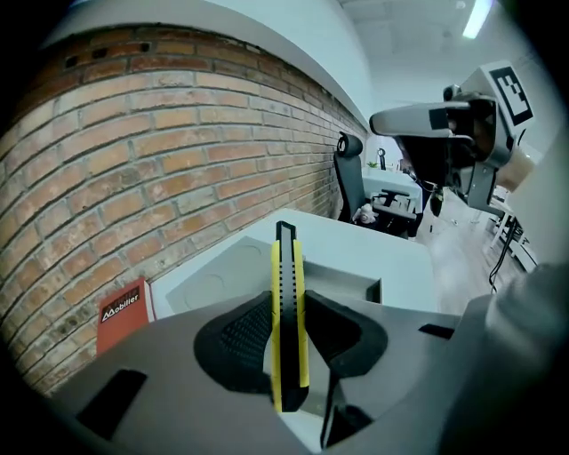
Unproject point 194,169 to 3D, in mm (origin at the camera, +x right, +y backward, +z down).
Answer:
(-246, -302, -156)

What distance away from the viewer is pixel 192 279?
0.738 feet

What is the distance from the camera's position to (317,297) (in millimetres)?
89

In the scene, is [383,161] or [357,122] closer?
[357,122]

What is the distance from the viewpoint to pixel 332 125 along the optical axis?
0.840 m

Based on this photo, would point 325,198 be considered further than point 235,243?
Yes

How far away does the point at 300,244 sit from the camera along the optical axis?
113 mm

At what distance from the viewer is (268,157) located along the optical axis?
48.8cm

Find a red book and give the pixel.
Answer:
(121,314)

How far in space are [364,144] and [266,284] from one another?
2.595m

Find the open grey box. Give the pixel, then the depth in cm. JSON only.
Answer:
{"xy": [364, 287], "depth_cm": 23.3}

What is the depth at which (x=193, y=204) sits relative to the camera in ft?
1.075

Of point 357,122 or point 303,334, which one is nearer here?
point 303,334

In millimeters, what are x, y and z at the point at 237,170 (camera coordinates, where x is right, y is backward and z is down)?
(-159, -407, -188)

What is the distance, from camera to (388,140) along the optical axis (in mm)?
2638

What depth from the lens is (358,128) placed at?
1407 millimetres

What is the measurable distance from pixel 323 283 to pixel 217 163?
420 millimetres

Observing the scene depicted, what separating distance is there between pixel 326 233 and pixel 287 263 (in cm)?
34.2

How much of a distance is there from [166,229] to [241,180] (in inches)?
10.71
